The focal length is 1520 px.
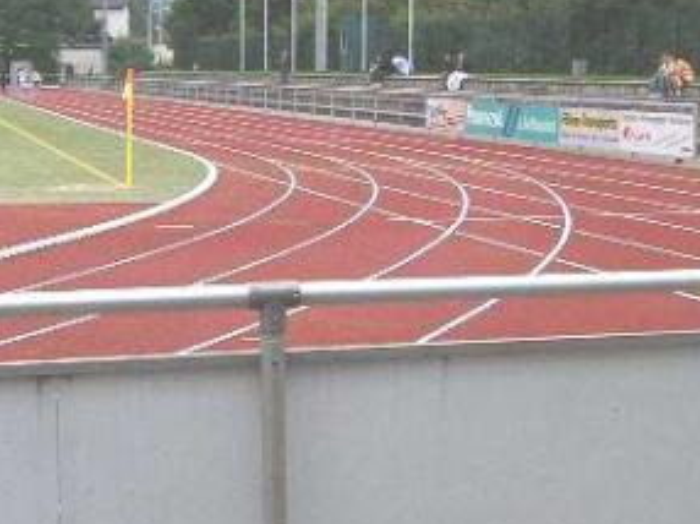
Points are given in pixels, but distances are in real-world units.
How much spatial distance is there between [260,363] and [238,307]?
0.57 ft

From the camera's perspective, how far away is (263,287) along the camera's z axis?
4.24 meters

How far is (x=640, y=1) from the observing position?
68262mm

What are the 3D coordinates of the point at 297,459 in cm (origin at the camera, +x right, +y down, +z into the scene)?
(-15, 57, 445)

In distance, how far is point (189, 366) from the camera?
14.2 ft

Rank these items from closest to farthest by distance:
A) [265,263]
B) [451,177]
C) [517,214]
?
[265,263], [517,214], [451,177]

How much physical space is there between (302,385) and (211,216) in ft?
52.5

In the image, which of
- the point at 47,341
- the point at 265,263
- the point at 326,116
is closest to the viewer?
the point at 47,341

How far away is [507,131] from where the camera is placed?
119ft

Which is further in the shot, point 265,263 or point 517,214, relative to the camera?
point 517,214

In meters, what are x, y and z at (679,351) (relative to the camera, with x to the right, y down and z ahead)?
(1.04, 0.28, 4.78)

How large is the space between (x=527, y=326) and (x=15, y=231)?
13.4 m

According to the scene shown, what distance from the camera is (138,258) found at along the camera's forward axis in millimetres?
16048

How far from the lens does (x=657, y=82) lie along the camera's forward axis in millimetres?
34740

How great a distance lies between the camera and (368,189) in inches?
967

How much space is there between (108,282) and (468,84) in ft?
120

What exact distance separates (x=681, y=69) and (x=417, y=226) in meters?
17.5

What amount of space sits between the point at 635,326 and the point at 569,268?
9.91m

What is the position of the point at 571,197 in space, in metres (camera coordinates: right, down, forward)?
(3.40, -1.00, 23.17)

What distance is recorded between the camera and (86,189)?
78.6 ft

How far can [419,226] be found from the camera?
19190mm

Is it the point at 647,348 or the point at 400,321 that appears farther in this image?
the point at 400,321

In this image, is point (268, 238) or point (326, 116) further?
point (326, 116)
